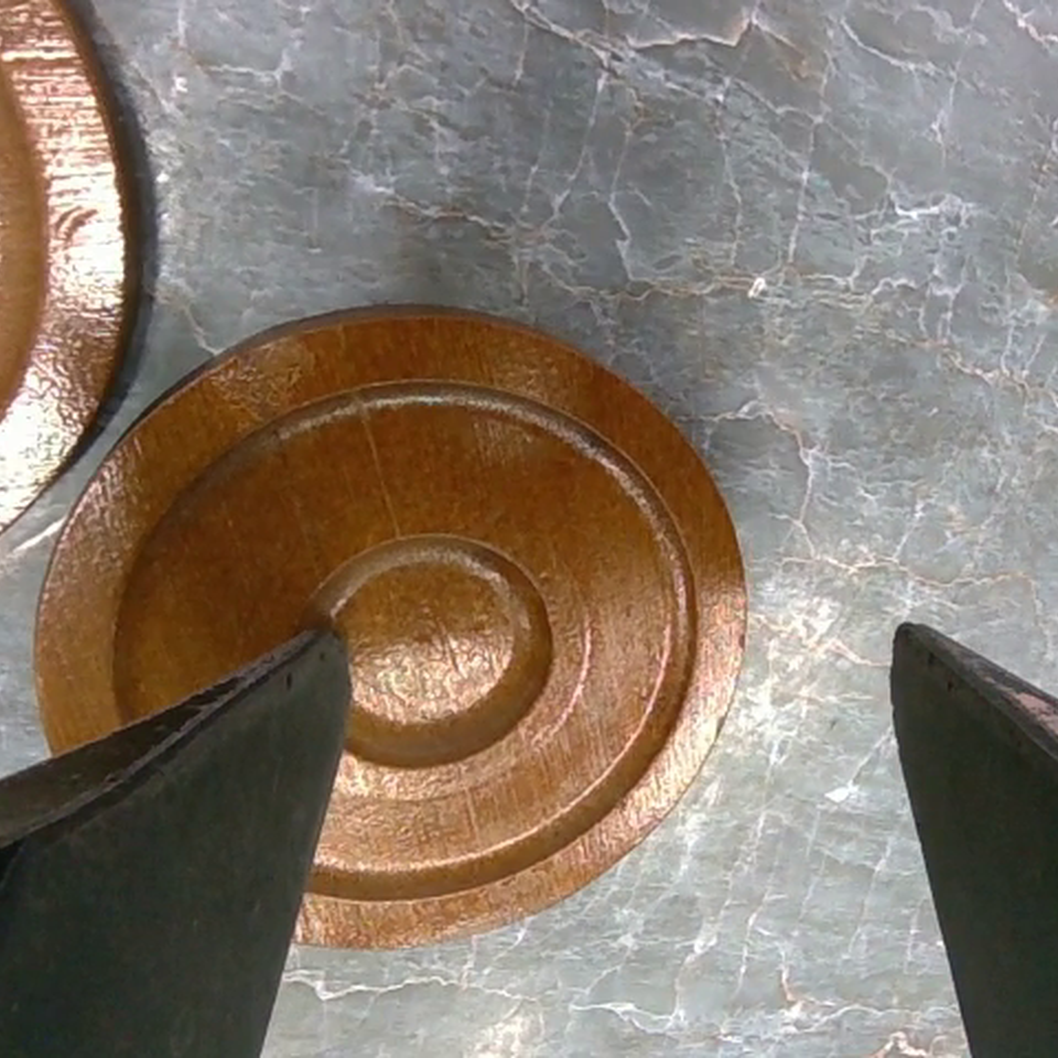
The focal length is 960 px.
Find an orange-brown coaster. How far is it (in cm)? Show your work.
Pixel: (411, 483)
Opposite edges: (145, 417), (662, 814)
Size in the image = √((662 − 145)² + (814 − 417)²) = 652 px
Real size ≈ 10.6 cm
Distance from the camera = focal length × real size / size in the image = 960 × 10.6 / 652 = 15.6 cm
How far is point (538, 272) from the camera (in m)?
0.145
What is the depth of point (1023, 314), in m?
0.173
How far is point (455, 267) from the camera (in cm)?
14.1
